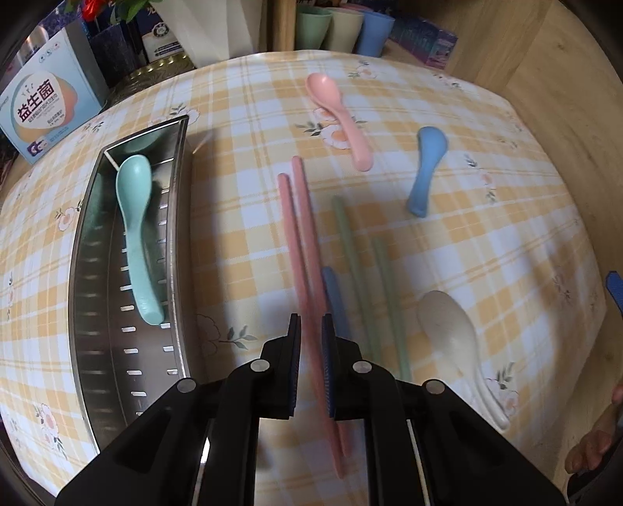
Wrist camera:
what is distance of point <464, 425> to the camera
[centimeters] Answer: ~5 centimeters.
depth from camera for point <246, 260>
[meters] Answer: ~0.16 meters.
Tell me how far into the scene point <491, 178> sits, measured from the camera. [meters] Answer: ~0.22 meters.
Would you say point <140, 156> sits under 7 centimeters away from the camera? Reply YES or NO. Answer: NO.
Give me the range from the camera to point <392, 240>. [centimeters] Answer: ~17 centimeters.
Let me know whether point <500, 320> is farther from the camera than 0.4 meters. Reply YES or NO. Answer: NO.
